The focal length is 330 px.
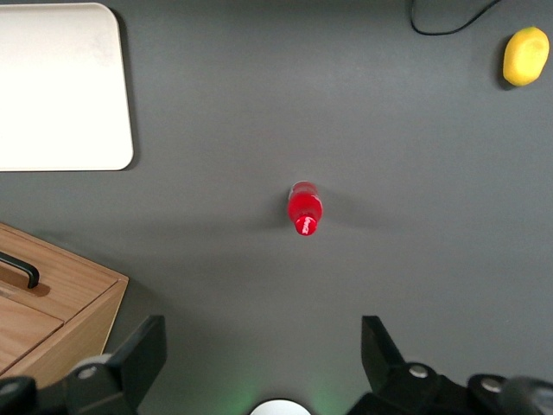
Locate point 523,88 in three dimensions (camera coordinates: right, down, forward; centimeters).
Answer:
(40.6, -20.0, 55.1)

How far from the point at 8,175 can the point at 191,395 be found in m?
0.577

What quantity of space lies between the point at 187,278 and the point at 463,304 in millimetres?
546

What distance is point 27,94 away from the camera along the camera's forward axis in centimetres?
57.6

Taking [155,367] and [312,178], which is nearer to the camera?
[155,367]

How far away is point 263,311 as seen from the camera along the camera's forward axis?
668 mm

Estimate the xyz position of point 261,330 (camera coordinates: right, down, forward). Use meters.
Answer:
(-0.039, 0.251, 0.679)

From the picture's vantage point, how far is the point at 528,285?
63.7cm

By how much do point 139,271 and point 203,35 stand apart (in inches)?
17.77

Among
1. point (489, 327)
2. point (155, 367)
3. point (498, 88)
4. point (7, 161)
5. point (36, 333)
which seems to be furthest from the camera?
point (489, 327)

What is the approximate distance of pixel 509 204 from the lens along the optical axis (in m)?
0.600

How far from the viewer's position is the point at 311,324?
2.205 feet

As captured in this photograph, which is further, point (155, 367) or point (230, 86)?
point (230, 86)

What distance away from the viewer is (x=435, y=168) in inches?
23.15

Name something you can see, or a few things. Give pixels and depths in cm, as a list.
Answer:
- red bottle (304, 208): 45.5 cm
- cabinet (60, 302): 52.2 cm

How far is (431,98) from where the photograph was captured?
0.559 metres

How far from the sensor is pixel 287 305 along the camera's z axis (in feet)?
2.176

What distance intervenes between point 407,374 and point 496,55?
62.3 centimetres
